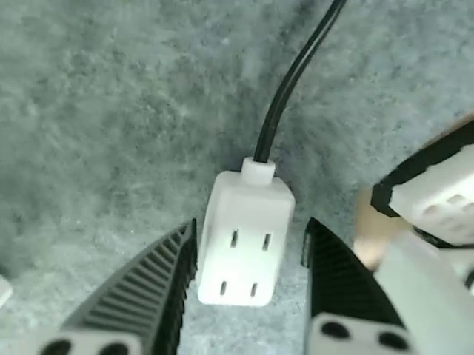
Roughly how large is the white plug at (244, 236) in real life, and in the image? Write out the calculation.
Physical span ≈ 5.6 cm
Endpoints: (230, 304), (260, 162)
Span in pixels = √((260 - 230)² + (304 - 162)²) = 145 px
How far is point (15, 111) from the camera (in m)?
0.111
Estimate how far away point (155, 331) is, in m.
0.076
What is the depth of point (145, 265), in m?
0.099
